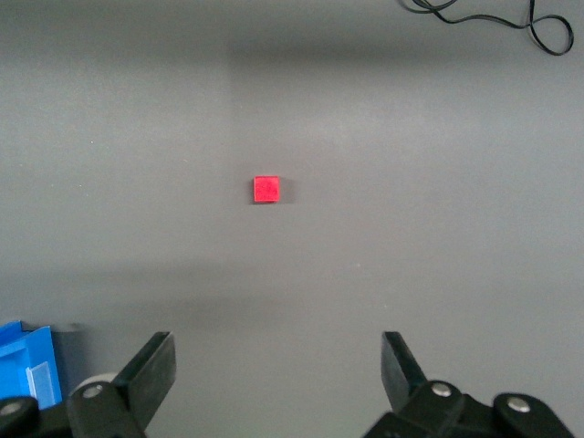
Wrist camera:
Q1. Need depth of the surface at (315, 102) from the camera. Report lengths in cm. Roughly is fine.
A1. 55

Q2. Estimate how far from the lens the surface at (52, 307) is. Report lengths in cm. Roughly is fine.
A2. 58

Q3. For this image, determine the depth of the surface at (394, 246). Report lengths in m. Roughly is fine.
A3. 0.59

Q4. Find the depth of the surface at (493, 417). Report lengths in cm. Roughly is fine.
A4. 10

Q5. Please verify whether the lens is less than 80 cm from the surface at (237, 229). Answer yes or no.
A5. yes

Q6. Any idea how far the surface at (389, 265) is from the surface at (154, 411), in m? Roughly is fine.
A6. 0.51

